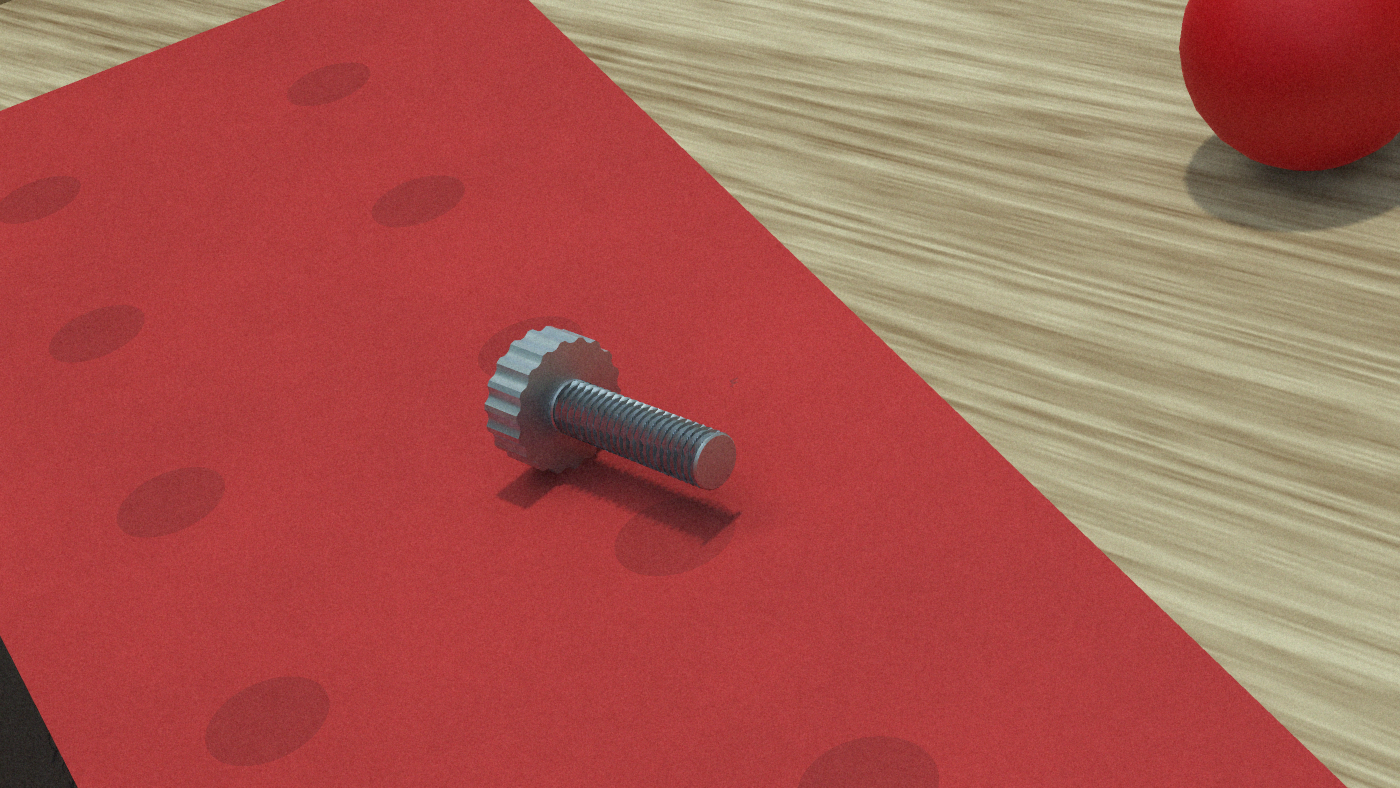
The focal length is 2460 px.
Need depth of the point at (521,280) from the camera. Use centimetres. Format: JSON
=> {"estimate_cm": 38.6}
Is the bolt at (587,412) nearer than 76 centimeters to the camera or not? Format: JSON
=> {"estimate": true}
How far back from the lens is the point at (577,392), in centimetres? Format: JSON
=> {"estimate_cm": 33.1}
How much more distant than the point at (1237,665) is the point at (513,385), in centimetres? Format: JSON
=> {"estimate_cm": 5.1}
